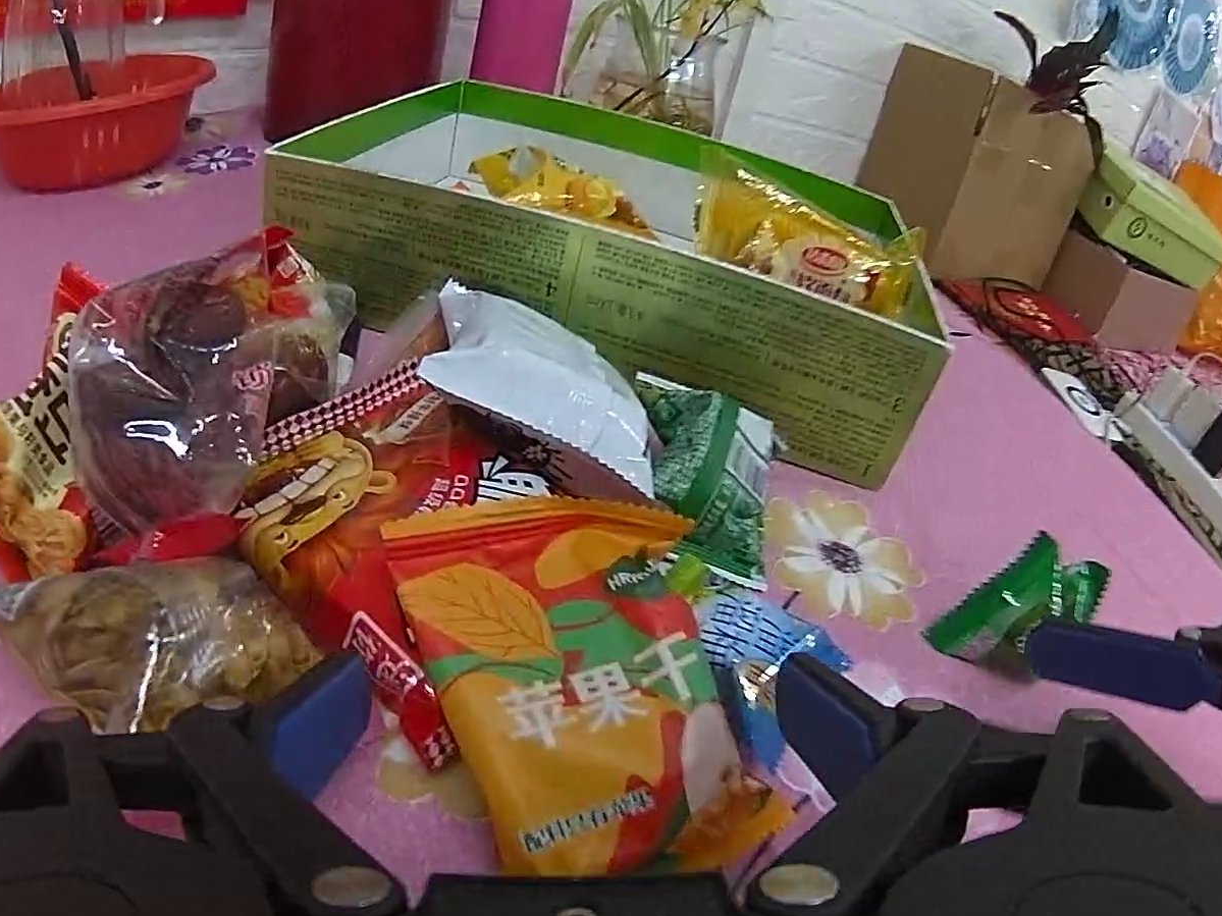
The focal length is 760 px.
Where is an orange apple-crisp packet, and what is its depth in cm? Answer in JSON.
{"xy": [589, 675], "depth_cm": 15.7}
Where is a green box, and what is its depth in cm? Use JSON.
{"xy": [660, 298], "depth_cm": 26.1}
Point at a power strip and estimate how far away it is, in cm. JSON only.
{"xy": [1180, 450], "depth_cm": 55.5}
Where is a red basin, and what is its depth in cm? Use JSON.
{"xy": [90, 124], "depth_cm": 34.5}
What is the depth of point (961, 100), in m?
0.651
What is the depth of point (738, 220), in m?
0.296
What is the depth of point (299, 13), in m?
0.429
